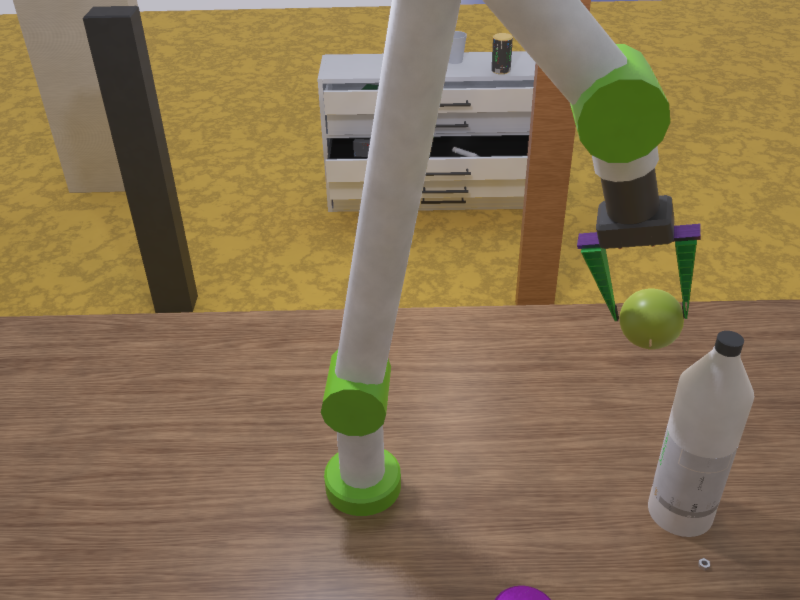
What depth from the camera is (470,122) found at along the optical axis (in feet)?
9.307

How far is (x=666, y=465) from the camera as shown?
106.1 centimetres

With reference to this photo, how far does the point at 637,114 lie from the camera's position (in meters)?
0.736

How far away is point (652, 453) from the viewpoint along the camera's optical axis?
122.2cm

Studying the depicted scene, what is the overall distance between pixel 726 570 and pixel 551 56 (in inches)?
28.23

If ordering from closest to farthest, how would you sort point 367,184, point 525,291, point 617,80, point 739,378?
point 617,80
point 367,184
point 739,378
point 525,291

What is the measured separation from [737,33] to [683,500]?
13.826ft

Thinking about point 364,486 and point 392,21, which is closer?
point 392,21

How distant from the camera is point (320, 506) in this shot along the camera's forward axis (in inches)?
45.38

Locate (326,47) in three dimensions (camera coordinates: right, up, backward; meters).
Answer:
(-0.407, 1.398, -4.502)

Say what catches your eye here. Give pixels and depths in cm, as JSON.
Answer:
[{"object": "bottle", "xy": [701, 439], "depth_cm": 99.5}]

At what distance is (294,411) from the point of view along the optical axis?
4.288 feet

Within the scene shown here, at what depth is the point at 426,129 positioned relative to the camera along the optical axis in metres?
0.814

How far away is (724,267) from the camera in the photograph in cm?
272.6

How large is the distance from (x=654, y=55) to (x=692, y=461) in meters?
3.756

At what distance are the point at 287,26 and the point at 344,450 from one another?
416.8 centimetres

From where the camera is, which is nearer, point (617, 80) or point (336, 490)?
point (617, 80)

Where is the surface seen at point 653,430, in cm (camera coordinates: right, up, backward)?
(39.3, -20.2, -126.0)
